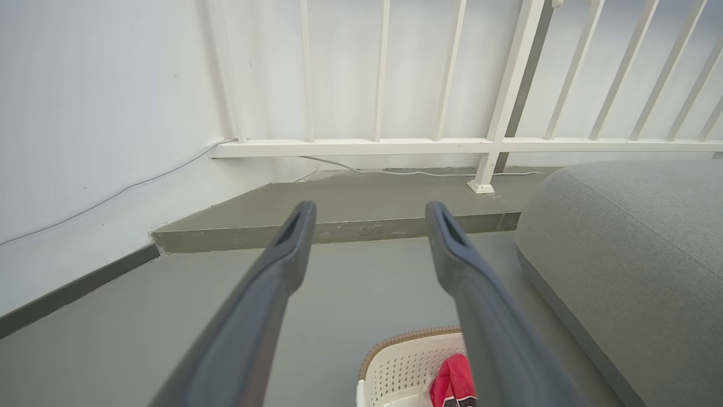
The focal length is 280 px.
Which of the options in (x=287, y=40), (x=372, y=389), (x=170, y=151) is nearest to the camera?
(x=372, y=389)

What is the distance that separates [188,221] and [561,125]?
4.116ft

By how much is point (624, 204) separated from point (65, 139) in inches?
40.86

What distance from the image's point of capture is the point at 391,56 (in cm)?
93.1

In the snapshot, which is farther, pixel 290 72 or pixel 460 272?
pixel 290 72

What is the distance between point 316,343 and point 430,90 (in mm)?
891

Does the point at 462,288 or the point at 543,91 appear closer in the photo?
the point at 462,288

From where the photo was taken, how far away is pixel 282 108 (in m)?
0.89

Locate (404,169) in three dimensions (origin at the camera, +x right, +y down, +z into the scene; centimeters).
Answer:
(17.5, -9.4, 109.2)

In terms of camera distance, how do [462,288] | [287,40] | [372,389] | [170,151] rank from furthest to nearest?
[287,40]
[170,151]
[372,389]
[462,288]

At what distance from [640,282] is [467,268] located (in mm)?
525

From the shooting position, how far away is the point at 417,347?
440 mm

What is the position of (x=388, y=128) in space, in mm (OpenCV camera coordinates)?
(109, -251, 1054)

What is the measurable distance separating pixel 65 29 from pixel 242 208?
52.8 centimetres

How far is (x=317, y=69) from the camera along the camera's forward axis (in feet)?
3.00

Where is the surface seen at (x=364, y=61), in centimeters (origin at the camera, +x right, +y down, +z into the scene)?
(1.4, -44.7, 92.8)

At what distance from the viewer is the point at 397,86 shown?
3.235ft

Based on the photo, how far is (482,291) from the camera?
2.64 inches

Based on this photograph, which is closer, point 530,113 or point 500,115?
point 500,115

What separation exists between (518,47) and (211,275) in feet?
3.34

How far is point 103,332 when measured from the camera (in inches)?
21.47

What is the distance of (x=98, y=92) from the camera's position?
520mm

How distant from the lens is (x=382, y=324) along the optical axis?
1.967ft
